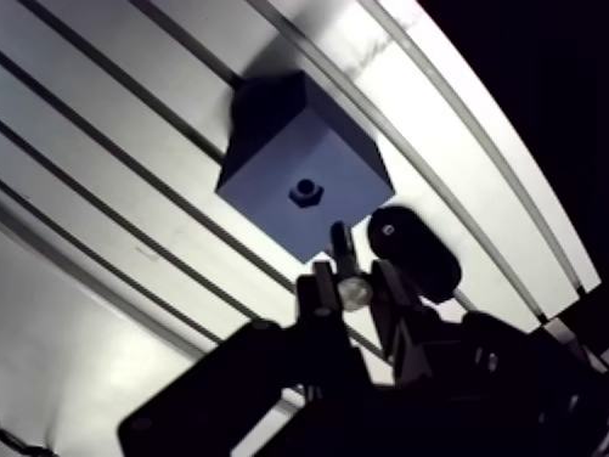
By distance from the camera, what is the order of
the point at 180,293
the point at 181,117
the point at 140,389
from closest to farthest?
1. the point at 181,117
2. the point at 180,293
3. the point at 140,389

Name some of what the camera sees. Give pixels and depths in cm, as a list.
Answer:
- blue block (285, 152): 25.1 cm
- black holder (415, 255): 35.8 cm
- bolt (343, 253): 18.9 cm

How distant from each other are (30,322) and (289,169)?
1.103 feet

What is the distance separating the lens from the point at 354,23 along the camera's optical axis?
0.902ft

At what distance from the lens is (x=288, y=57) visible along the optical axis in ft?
0.94

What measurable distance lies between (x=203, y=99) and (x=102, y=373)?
326 millimetres

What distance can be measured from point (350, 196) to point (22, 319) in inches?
14.18

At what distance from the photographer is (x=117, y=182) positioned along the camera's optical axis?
0.34 m

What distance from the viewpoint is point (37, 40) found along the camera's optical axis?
268mm

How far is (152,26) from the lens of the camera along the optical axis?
0.27m

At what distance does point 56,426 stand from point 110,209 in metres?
0.38

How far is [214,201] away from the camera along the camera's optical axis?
348mm

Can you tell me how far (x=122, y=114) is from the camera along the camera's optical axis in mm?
305

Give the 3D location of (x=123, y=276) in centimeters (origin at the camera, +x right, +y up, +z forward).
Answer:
(-16.2, -4.3, 39.5)

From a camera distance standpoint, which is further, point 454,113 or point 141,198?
point 141,198

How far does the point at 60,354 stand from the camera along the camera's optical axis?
43.8 centimetres

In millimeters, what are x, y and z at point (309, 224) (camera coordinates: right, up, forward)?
(3, 3, 277)

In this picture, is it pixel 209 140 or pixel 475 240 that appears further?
pixel 475 240
